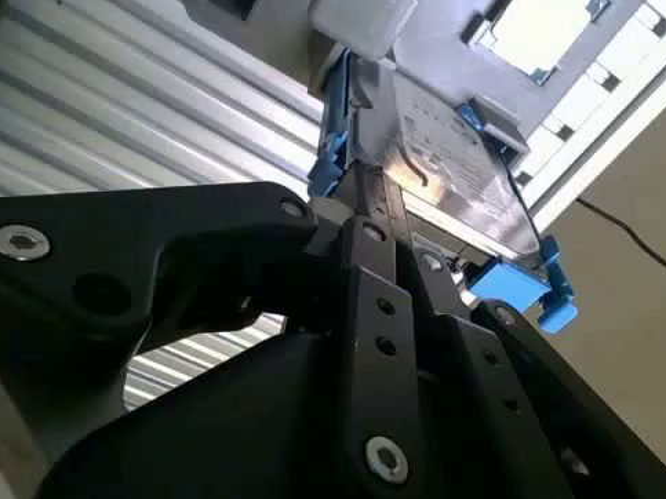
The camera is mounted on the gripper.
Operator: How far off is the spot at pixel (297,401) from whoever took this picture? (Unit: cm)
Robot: about 7.9 centimeters
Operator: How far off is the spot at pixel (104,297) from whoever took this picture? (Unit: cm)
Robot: about 7.6 centimeters
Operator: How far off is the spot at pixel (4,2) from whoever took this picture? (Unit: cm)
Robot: about 30.3 centimeters
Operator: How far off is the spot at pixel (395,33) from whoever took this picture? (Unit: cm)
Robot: about 17.4 centimeters
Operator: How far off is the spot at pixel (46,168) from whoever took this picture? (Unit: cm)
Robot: about 36.5 centimeters
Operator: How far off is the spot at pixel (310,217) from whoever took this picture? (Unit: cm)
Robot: about 11.5 centimeters
